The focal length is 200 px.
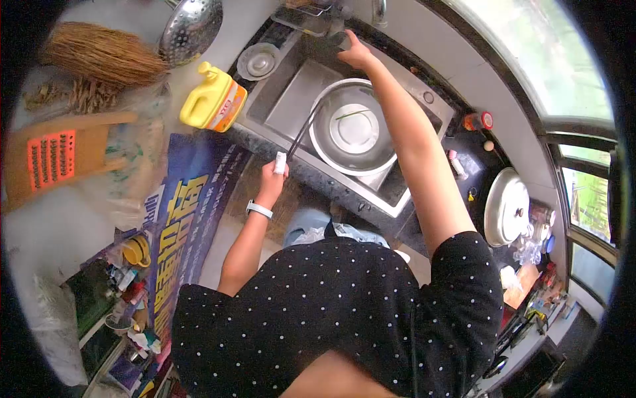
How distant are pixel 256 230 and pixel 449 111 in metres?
0.705

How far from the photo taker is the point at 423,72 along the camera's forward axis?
19.49 inches

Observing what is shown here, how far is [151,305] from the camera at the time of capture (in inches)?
24.16

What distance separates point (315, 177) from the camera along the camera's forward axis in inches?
23.62

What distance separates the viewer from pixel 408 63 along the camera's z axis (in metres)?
0.500

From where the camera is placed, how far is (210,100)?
372mm

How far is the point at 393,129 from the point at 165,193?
644 millimetres

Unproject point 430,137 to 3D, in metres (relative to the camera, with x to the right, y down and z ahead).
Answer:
(0.170, -0.088, 0.252)

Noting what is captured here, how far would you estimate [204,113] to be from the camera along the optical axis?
37.7 cm

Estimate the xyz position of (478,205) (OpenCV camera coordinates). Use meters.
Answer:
(0.644, 0.029, 0.601)

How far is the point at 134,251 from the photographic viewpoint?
17.76 inches

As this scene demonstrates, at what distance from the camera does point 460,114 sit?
21.07 inches

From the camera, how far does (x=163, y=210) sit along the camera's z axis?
547 mm

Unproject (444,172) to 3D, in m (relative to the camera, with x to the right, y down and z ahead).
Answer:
(0.174, -0.033, 0.231)
